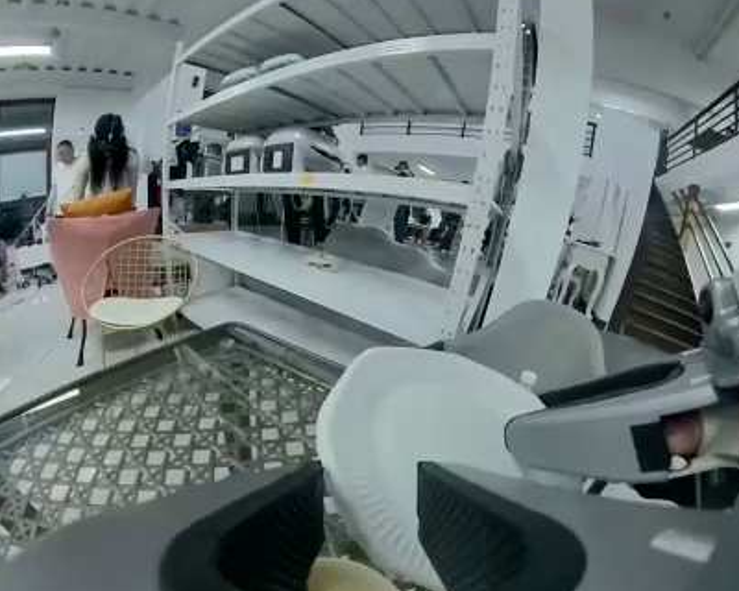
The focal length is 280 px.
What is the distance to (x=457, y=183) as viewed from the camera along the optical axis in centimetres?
70.2

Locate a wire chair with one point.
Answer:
(135, 298)

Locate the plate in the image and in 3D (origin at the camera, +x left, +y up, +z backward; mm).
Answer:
(414, 427), at (-22, -64, -124)

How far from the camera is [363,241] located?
5.187ft

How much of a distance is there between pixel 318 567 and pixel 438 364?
0.178 meters

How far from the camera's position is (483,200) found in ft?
2.183

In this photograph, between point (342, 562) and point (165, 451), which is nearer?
point (342, 562)

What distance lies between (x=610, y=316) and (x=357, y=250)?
2612mm

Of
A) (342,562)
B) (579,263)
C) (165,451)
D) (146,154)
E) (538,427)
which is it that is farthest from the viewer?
(146,154)

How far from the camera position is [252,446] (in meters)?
0.308

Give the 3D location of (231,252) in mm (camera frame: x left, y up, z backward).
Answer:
(778, 258, -1481)

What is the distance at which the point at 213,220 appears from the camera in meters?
4.094

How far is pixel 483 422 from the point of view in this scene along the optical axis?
0.427 ft

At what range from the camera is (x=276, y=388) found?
1.406 ft

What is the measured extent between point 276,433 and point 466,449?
300 millimetres

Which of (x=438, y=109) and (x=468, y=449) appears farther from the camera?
(x=438, y=109)

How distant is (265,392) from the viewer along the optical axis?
0.415m

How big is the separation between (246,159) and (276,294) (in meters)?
1.036

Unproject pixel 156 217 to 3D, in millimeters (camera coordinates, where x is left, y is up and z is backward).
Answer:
(1222, 482, -1354)
